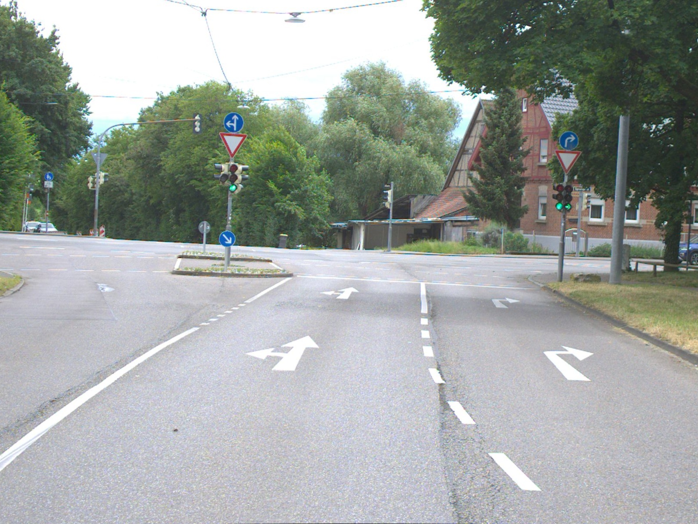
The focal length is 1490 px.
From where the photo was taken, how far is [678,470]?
33.2 ft

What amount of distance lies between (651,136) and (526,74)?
1860 centimetres

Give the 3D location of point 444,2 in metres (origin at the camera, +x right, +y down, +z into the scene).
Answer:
(2.01, -5.40, 31.32)

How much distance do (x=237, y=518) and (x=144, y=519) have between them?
0.50 m

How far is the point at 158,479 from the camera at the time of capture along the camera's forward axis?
29.7 ft

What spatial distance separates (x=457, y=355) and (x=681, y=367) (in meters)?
2.69

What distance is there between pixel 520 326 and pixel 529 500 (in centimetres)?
1607

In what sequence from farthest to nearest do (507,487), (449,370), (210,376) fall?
(449,370) > (210,376) > (507,487)

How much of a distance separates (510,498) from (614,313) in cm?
2042

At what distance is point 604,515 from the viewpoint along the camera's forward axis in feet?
27.3

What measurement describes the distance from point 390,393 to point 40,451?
473cm

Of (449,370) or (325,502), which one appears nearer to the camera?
(325,502)

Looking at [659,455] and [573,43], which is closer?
[659,455]

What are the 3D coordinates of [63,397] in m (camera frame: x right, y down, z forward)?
(-2.49, 1.17, 13.04)

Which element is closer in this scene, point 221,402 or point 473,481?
point 473,481

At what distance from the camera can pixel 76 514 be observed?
799cm

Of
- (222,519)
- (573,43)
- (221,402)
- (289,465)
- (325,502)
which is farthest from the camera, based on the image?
(573,43)

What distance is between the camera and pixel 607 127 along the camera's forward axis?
1924 inches

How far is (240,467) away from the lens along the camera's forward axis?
9.67 m

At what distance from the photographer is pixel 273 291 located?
31499 mm

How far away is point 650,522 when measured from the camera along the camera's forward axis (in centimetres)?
817

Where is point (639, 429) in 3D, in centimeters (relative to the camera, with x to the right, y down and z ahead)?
(233, 134, 1202)

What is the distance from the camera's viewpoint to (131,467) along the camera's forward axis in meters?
9.58
